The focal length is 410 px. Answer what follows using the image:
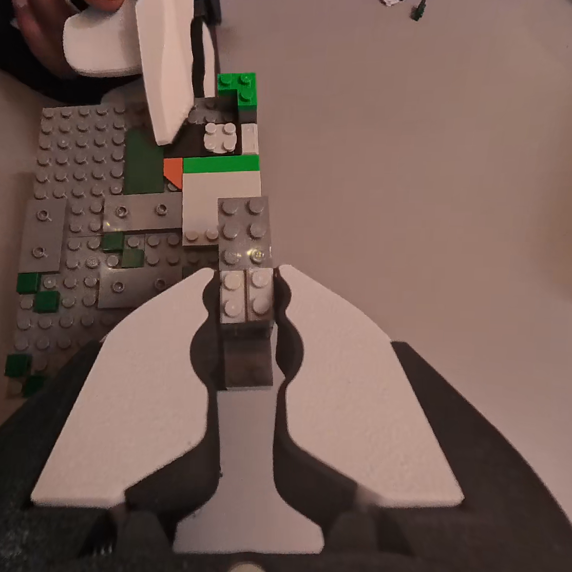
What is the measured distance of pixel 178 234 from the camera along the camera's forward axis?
16.0cm

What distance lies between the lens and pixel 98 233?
0.512 ft

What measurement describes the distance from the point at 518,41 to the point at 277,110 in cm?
22.7

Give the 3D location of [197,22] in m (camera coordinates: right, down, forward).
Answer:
(-0.046, -0.130, 0.204)

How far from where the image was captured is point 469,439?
7.5 cm

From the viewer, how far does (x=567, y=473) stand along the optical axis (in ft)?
0.816

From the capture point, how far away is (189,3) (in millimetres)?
186

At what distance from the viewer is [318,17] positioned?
1.117ft

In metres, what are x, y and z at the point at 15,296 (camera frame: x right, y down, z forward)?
(-0.150, 0.005, 0.213)

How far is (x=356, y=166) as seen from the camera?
0.970 feet

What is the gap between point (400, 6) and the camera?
0.363 m

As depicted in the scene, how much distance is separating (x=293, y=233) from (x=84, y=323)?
0.503ft

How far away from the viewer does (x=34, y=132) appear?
0.255m

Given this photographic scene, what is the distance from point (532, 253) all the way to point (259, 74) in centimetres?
22.9

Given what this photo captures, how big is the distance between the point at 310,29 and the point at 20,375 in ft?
1.067

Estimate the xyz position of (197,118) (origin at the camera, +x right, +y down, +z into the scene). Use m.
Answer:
(-0.040, -0.071, 0.175)
